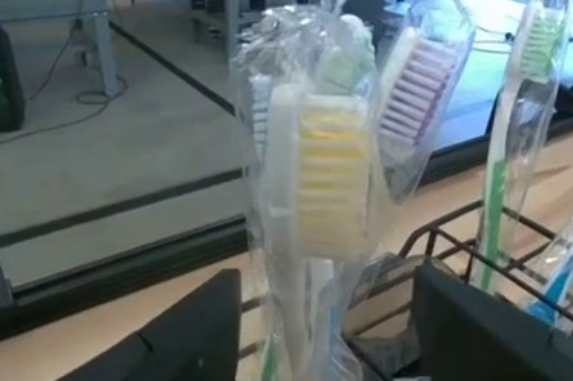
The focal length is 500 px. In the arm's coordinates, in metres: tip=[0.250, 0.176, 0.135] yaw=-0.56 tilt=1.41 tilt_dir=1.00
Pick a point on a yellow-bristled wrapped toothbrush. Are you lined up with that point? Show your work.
Yellow-bristled wrapped toothbrush: pixel (315, 194)
Going straight down, the gripper lands at: (333, 277)
Offset right in the picture ≈ -0.006 m
Offset up in the picture ≈ 0.006 m
Picture right, in the arm's axes = (cos(yaw), sin(yaw)) = (cos(-0.56), sin(-0.56)) = (0.847, -0.531)
Picture up, in the arm's axes = (-sin(yaw), cos(yaw)) = (0.531, 0.847)
Move = offset right × picture right + offset up × picture up = -0.006 × (0.847, -0.531) + 0.006 × (0.531, 0.847) = (-0.002, 0.008) m
Target = tip + move = (0.250, 0.176) + (-0.002, 0.008) = (0.248, 0.184) m
Distance to move = √((-0.002)² + 0.008²) = 0.008 m
Lined up (within 0.02 m)? 0.008 < 0.02, so yes
